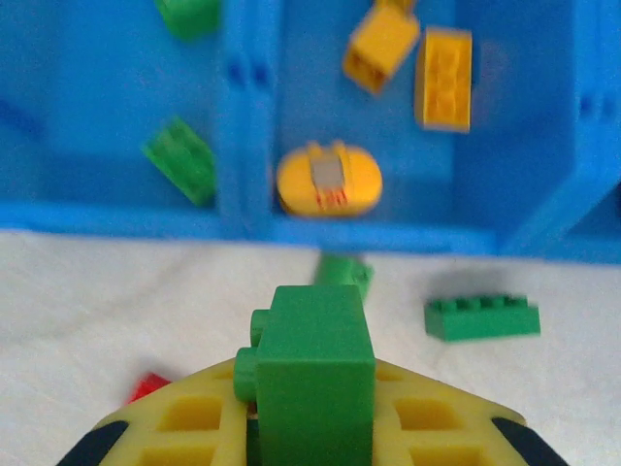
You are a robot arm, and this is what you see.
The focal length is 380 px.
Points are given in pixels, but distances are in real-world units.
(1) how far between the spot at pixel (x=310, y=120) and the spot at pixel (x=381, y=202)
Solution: 7.5cm
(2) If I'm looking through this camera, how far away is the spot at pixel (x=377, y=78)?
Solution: 25.6cm
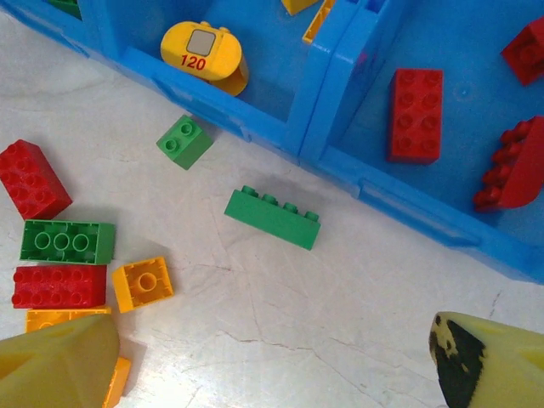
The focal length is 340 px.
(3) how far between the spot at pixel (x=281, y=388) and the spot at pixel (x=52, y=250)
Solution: 20.2cm
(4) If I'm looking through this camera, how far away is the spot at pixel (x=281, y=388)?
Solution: 23.7cm
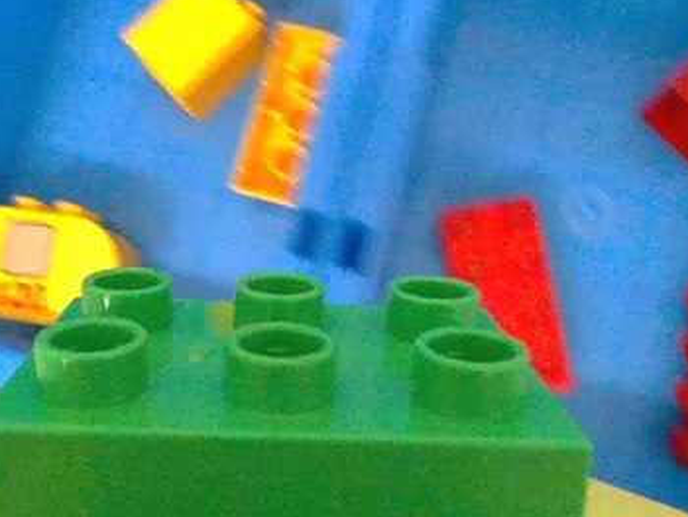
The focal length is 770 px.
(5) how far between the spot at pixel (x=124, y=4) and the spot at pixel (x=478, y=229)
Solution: 16.8cm
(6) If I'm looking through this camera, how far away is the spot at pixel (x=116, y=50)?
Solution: 30.0cm
